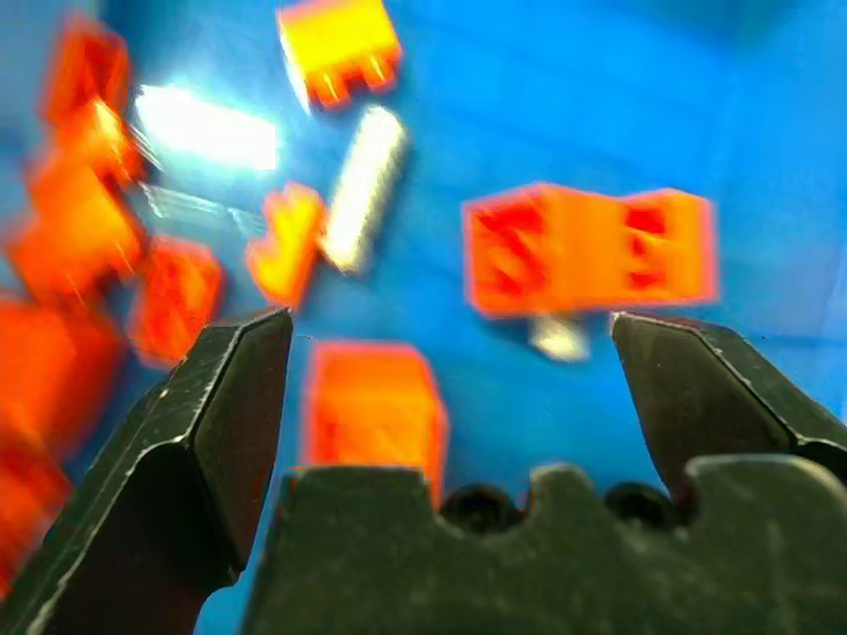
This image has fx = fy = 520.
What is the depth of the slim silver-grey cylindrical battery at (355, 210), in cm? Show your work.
Real size ≈ 4.8 cm
Opposite edges: (336, 265), (391, 113)
Size in pixels = sqrt((391 - 336)^2 + (265 - 113)^2) = 162 px
Distance from the camera = focal length * real size / size in pixels = 520 * 4.8 / 162 = 15.4 cm
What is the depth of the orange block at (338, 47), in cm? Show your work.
Real size ≈ 3.2 cm
Opposite edges: (290, 65), (393, 28)
Size in pixels = sqrt((393 - 290)^2 + (65 - 28)^2) = 109 px
Distance from the camera = focal length * real size / size in pixels = 520 * 3.2 / 109 = 15.3 cm
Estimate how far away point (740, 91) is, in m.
0.180
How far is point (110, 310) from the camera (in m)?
0.138
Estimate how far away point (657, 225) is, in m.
0.146
